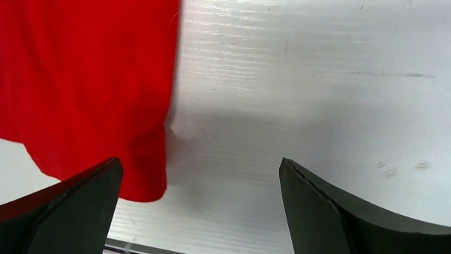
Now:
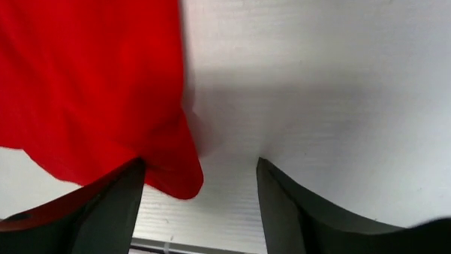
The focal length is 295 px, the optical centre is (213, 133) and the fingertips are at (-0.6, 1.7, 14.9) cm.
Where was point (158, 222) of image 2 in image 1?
[125, 222]
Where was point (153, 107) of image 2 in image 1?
[142, 122]
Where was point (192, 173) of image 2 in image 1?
[159, 179]
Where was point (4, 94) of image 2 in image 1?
[21, 94]
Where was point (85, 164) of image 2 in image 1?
[72, 162]
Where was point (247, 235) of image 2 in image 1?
[201, 239]
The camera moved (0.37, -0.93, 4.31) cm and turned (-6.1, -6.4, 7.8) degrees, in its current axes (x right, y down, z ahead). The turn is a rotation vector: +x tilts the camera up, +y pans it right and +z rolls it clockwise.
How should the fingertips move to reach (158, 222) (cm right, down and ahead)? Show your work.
Match in image 1: (125, 222)
Lens distortion: small
Without the rotation = (125, 222) rotated by (6.1, 6.4, -7.8) degrees = (172, 195)
Disparity in y = 195 - 222 = -27 px
Pixels from centre = 195 - 133 = 62 px
Depth = (focal length * move down - pixels from centre * move ahead) / disparity = (295 * (-0.93) - 62 * 4.31) / (-27) = (-274.35 - 267.22) / (-27) = -541.57 / (-27) = 20.1 cm
Right of the camera = (x - centre x) * depth / focal length = (158 - 213) * 20.1 / 295 = -3.7 cm
Down from the camera = (y - centre y) * depth / focal length = (222 - 133) * 20.1 / 295 = 6.1 cm
From the fingertips = (right, down, depth) - fingertips = (-3.7, 6.1, 20.1) - (-0.6, 1.7, 14.9) = (-3.1, 4.4, 5.2) cm
Would closing now pinch that exact spot? no
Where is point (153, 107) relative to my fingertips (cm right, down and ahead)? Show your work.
Match in image 1: (142, 122)
Lens distortion: small
Without the rotation = (142, 122) rotated by (6.1, 6.4, -7.8) degrees = (173, 98)
Disparity in x = 173 - 153 = 20 px
Pixels from centre = 173 - 213 = -40 px
Depth = (focal length * move right - pixels from centre * move ahead) / disparity = (295 * 0.37 - (-40) * 4.31) / 20 = (109.15 - (-172.4)) / 20 = 281.55 / 20 = 14.1 cm
Right of the camera = (x - centre x) * depth / focal length = (153 - 213) * 14.1 / 295 = -2.9 cm
Down from the camera = (y - centre y) * depth / focal length = (107 - 133) * 14.1 / 295 = -1.2 cm
From the fingertips = (right, down, depth) - fingertips = (-2.9, -1.2, 14.1) - (-0.6, 1.7, 14.9) = (-2.3, -2.9, -0.8) cm
Would closing now pinch that exact spot? no
